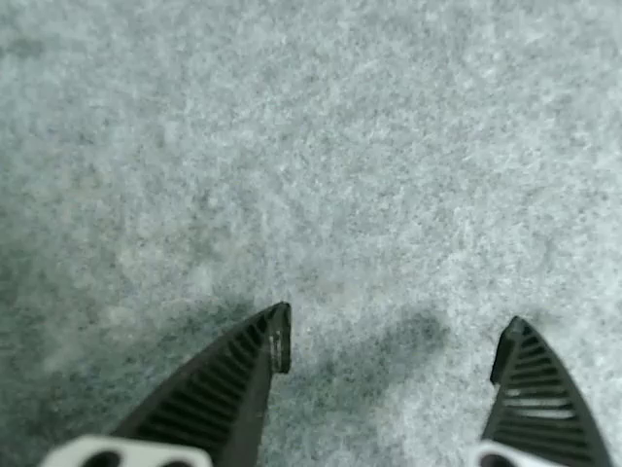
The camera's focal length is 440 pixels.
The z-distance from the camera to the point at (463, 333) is 5.3 in.
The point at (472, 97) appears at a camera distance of 5.8 in.
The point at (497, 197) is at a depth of 5.6 in.
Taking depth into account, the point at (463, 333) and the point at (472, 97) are 3.0 in apart.
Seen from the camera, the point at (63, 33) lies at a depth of 5.6 in.
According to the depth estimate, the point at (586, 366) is 5.3 in from the camera.
